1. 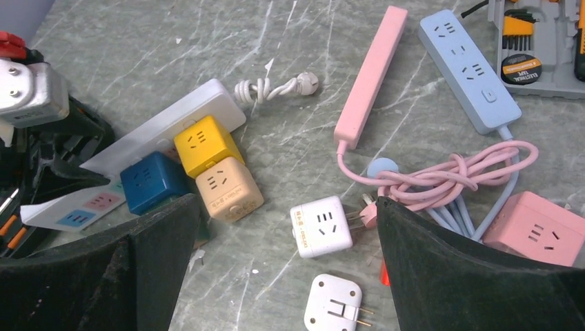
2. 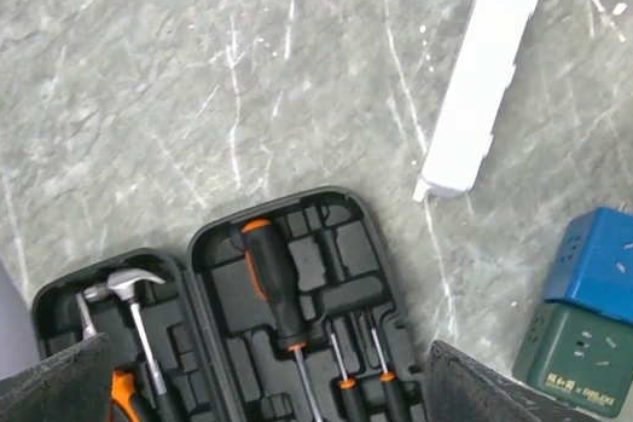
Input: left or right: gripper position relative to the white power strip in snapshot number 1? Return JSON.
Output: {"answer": "right"}
